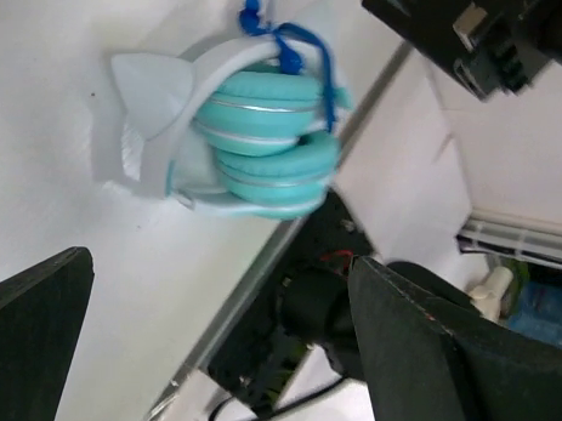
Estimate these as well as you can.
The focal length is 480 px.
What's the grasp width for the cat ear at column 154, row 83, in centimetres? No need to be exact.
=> 5 centimetres
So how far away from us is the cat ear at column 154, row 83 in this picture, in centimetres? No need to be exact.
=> 28 centimetres
